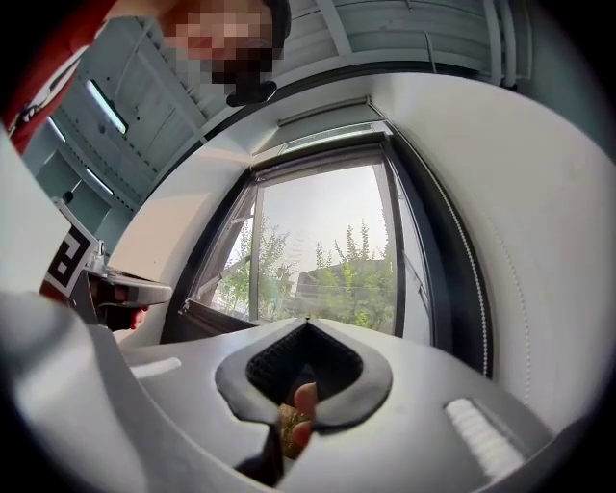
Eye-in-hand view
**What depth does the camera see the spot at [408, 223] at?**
Its depth is about 42.2 centimeters.

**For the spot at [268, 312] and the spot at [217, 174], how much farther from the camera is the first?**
Close to 12.8 centimeters.

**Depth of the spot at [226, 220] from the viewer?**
It's roughly 56.9 centimeters from the lens.

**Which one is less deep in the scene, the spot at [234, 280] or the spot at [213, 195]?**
The spot at [213, 195], by the look of it.

